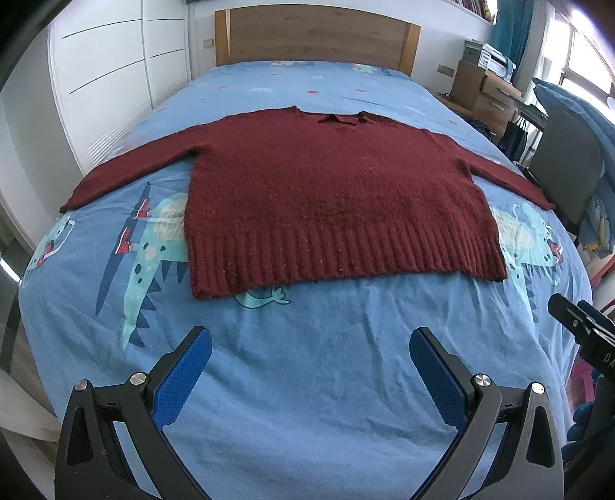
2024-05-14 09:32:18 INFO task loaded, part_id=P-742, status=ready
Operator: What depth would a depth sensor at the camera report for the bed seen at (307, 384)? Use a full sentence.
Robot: The bed seen at (307, 384) sits 180 millimeters from the camera.
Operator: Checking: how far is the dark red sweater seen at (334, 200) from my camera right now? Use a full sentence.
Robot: Seen from the camera, the dark red sweater seen at (334, 200) lies at a depth of 288 millimeters.
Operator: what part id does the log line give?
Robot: P-742
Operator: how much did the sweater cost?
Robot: i can't tell its price from the photo.
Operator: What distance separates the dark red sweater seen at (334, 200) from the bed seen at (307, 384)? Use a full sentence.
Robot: The dark red sweater seen at (334, 200) and the bed seen at (307, 384) sit about 211 millimeters from each other.
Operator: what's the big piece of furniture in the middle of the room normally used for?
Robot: it's normally used for sleeping or resting on.
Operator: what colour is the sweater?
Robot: dark red
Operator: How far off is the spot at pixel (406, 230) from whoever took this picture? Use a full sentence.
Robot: Relative to the camera, the spot at pixel (406, 230) sits at a depth of 272 millimeters.
